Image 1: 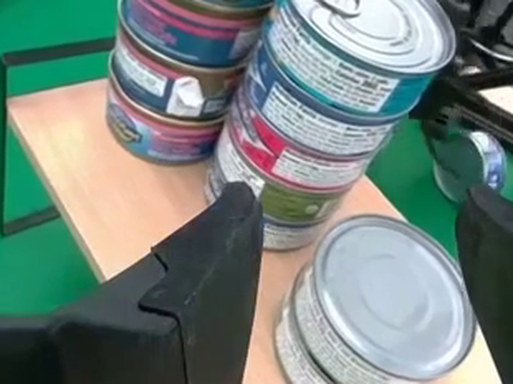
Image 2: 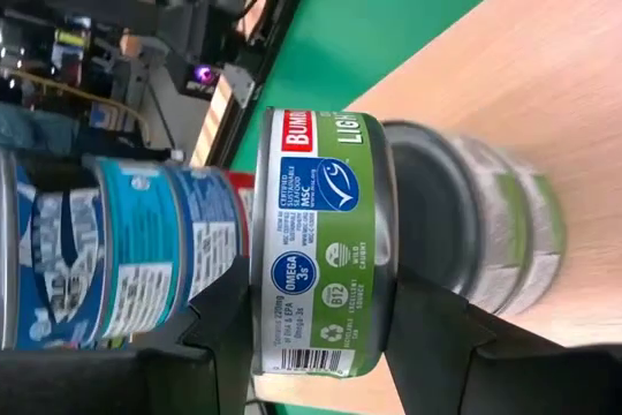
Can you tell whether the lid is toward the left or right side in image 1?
right

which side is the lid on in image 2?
right

